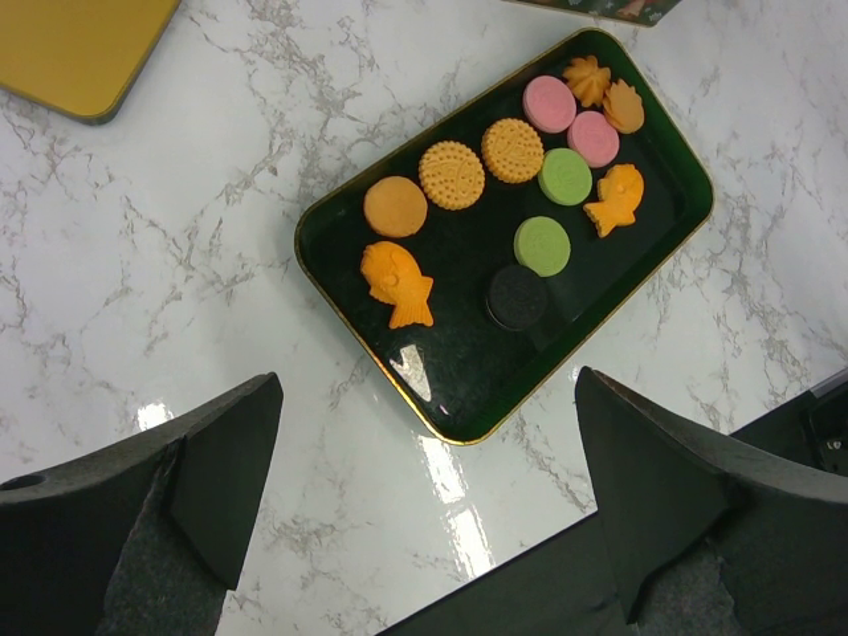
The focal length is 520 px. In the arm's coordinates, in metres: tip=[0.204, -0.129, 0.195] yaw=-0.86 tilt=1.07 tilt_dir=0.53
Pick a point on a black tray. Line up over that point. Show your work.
Black tray: pixel (437, 398)
Where the gripper would land: (335, 395)
Error right in the picture ~ 0.067 m
Error up in the picture ~ -0.001 m
Picture right, in the arm's axes = (cos(yaw), sin(yaw)) = (cos(-0.86), sin(-0.86)) = (0.652, -0.758)
Picture up, in the arm's axes = (-sin(yaw), cos(yaw)) = (0.758, 0.652)
Move = error right * picture right + error up * picture up = 0.067 * (0.652, -0.758) + (-0.001) * (0.758, 0.652) = (0.043, -0.051) m
Target = tip + move = (0.204, -0.129) + (0.043, -0.051) = (0.247, -0.180) m
Distance to move = sqrt(0.043**2 + (-0.051)**2) = 0.067 m
Already lined up (within 0.02 m)? 0.067 >= 0.02, so no
